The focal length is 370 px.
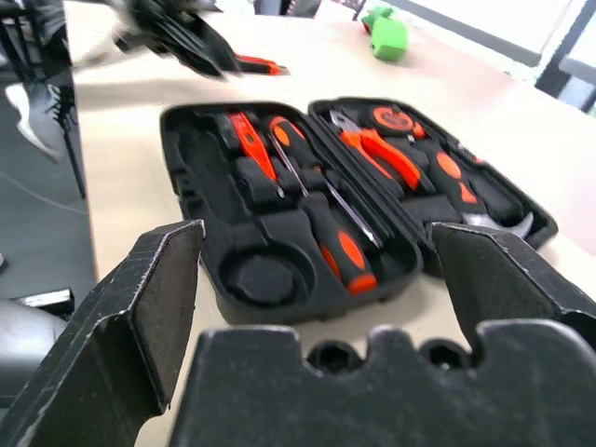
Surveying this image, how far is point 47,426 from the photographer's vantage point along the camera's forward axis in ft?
0.155

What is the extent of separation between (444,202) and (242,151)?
18.3 cm

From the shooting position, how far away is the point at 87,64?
1.429ft

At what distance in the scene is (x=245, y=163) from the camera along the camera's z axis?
302 millimetres

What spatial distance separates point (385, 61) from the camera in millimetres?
696

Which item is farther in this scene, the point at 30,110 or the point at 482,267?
the point at 30,110

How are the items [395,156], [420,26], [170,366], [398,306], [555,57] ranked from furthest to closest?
[420,26] → [555,57] → [395,156] → [398,306] → [170,366]

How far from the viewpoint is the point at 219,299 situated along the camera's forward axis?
21.4cm

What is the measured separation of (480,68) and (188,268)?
0.933 m

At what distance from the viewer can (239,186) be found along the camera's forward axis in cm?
29.4

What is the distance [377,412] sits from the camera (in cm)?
4.0

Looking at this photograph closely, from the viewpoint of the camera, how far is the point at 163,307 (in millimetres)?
69

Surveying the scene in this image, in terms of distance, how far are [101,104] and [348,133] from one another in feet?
0.847

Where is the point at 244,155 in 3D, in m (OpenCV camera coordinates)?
(-0.043, -0.060, 0.331)

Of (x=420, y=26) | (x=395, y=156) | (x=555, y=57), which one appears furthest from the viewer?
(x=420, y=26)

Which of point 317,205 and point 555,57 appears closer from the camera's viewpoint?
point 317,205

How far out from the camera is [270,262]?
238 mm

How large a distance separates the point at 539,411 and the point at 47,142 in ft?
3.364

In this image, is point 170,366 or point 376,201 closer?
point 170,366

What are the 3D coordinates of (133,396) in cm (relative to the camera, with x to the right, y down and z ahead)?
(-2.7, 3.0, 6.2)

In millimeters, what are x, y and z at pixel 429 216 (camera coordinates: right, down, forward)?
(111, -5, 294)

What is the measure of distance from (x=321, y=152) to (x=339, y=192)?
0.055 meters

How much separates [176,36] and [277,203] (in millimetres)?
198
